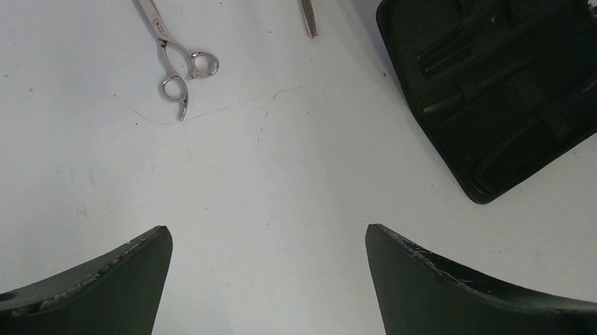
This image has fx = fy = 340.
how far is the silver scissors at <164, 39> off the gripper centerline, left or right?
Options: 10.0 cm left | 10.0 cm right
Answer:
10.0 cm left
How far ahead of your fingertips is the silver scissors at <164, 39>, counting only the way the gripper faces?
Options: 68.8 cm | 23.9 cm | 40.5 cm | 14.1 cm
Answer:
23.9 cm
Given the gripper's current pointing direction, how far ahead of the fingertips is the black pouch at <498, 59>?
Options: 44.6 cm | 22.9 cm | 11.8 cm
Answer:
22.9 cm
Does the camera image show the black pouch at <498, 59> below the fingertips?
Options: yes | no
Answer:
no
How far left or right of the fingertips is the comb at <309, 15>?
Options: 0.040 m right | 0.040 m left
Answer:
0.040 m right
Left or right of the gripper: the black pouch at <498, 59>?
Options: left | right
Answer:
right
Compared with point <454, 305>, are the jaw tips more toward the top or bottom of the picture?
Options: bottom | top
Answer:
top
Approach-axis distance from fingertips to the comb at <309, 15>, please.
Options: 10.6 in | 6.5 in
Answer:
10.6 in
